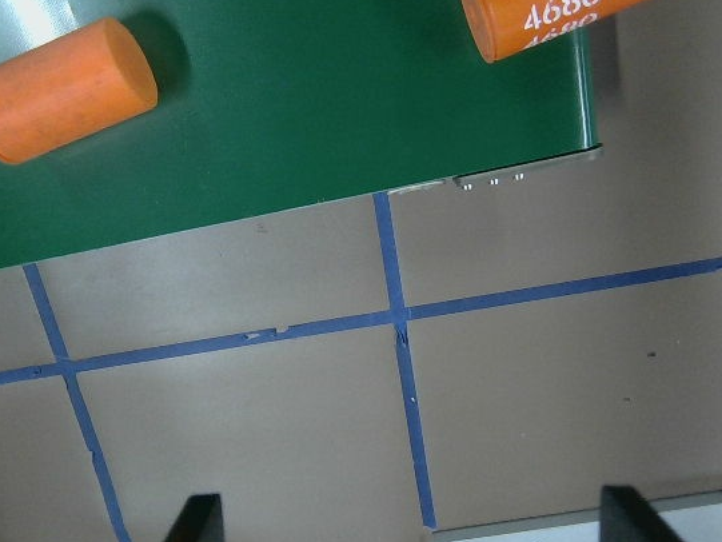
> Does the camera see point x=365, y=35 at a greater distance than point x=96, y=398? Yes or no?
No
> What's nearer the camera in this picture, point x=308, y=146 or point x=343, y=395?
Point x=308, y=146
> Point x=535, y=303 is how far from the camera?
About 43.6cm
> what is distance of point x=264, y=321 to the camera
About 44.2cm
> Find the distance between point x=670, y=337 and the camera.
About 44.3cm
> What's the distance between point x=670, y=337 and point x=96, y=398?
About 42.2cm
